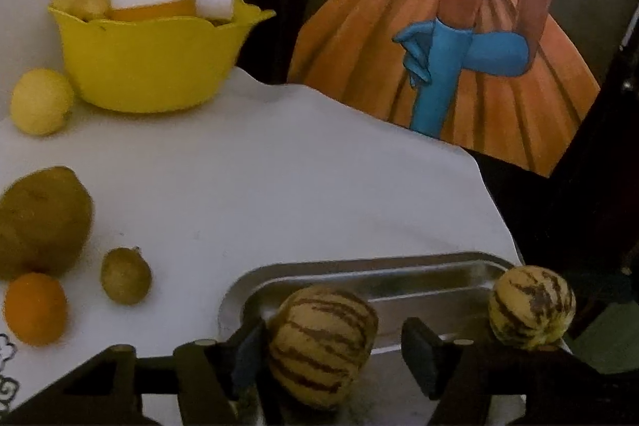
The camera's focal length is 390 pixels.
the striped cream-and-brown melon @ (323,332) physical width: 0.041 metres.
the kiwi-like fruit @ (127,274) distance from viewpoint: 0.163 metres.
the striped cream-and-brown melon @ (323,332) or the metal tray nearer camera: The striped cream-and-brown melon.
